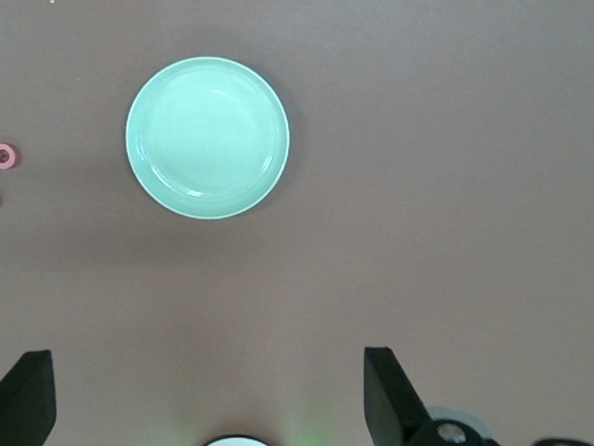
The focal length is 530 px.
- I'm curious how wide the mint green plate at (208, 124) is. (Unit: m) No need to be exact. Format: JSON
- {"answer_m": 0.20}
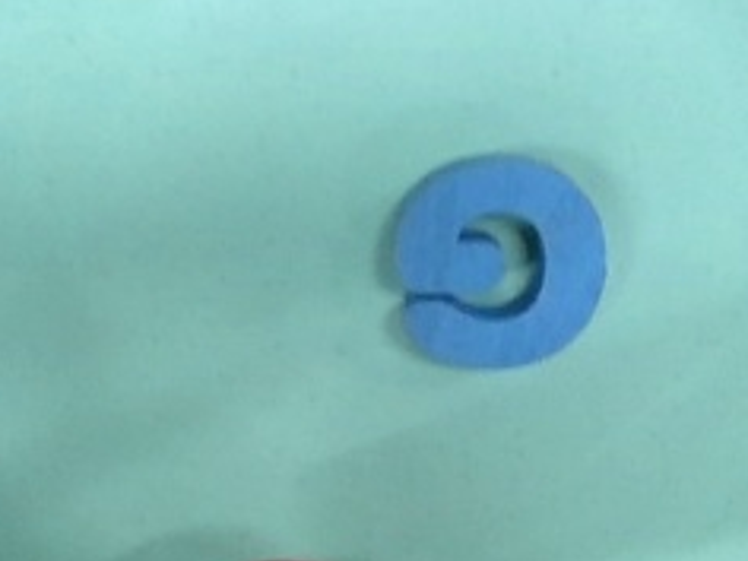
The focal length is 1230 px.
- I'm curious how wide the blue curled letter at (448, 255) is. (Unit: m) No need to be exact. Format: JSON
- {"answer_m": 0.03}
